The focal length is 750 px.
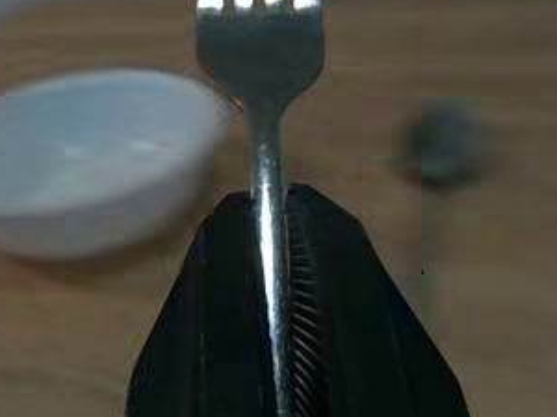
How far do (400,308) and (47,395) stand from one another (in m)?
0.226

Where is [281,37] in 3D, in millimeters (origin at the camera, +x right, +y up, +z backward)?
(0, 28, -123)

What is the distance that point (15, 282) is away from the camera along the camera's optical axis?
0.342 m

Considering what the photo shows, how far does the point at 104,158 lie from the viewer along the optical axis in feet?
1.370

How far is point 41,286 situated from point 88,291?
0.079ft

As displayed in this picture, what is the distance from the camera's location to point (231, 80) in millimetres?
123

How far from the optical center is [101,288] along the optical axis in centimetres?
33.2

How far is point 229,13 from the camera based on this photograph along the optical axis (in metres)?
0.126

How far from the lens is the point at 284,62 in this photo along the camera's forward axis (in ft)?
0.401

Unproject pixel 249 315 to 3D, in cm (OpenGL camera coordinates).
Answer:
(-0.3, -1.1, -7.9)

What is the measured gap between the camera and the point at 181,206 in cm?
36.2

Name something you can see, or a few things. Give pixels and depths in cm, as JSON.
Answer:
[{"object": "metal fork", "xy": [259, 17], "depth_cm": 12.5}]

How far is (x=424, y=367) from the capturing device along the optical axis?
0.251 feet

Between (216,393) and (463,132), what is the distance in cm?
36.7
